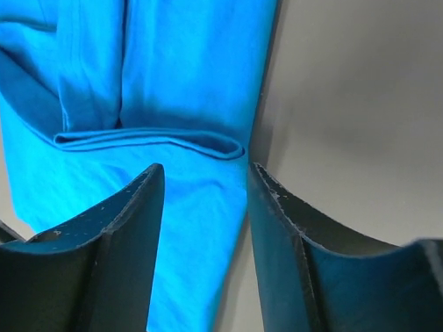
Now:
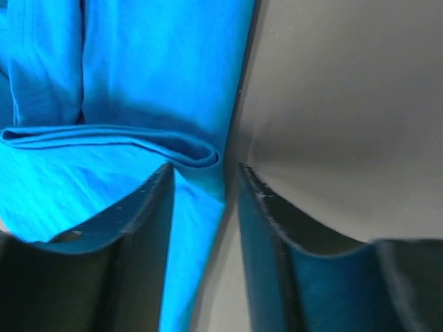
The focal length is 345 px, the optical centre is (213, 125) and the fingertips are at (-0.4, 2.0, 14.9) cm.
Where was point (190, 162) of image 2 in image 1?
[220, 156]
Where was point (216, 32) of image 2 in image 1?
[241, 46]
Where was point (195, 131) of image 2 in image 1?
[223, 129]
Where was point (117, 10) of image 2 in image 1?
[155, 31]
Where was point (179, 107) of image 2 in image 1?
[207, 110]
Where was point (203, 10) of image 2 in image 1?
[229, 27]
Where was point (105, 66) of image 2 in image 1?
[141, 78]
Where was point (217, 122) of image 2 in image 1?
[242, 121]
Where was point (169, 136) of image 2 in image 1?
[201, 135]
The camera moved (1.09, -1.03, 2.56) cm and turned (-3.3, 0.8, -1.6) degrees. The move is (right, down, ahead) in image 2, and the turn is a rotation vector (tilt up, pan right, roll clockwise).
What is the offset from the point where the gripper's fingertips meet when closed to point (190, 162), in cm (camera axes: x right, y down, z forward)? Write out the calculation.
Same point in image 1: (220, 156)
Lens distortion: small
Corrected for the turn = (220, 156) rotated by (3.3, -0.8, 1.6) degrees = (215, 136)
Shift in y = 136 − 162 = -26 px
Pixels from centre = 136 − 125 = 11 px
Depth = (focal length × move down − pixels from centre × move ahead) ÷ shift = (345 × (-1.03) − 11 × 2.56) ÷ (-26) = (-355.35 − 28.16) ÷ (-26) = -383.51 ÷ (-26) = 14.8 cm
Right of the camera = (x − centre x) × depth ÷ focal length = (190 − 213) × 14.8 ÷ 345 = -1.0 cm
Down from the camera = (y − centre y) × depth ÷ focal length = (162 − 125) × 14.8 ÷ 345 = 1.6 cm
From the fingertips = (right, down, depth) − fingertips = (-1.0, 1.6, 14.8) − (-0.4, 2.0, 14.9) = (-0.6, -0.4, -0.1) cm
Would the fingertips close on that exact spot? yes
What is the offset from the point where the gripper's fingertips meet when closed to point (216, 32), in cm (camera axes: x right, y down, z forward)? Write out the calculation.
Same point in image 1: (241, 46)
Lens distortion: small
Corrected for the turn = (241, 46) rotated by (3.3, -0.8, 1.6) degrees = (239, 26)
Shift in x = 239 − 216 = 23 px
Pixels from centre = 239 − 213 = 26 px
Depth = (focal length × move right − pixels from centre × move ahead) ÷ shift = (345 × 1.09 − 26 × 2.56) ÷ 23 = (376.05 − 66.56) ÷ 23 = 309.49 ÷ 23 = 13.5 cm
Right of the camera = (x − centre x) × depth ÷ focal length = (216 − 213) × 13.5 ÷ 345 = 0.1 cm
Down from the camera = (y − centre y) × depth ÷ focal length = (32 − 125) × 13.5 ÷ 345 = -3.6 cm
From the fingertips = (right, down, depth) − fingertips = (0.1, -3.6, 13.5) − (-0.4, 2.0, 14.9) = (0.5, -5.6, -1.4) cm
Would the fingertips close on that exact spot? no
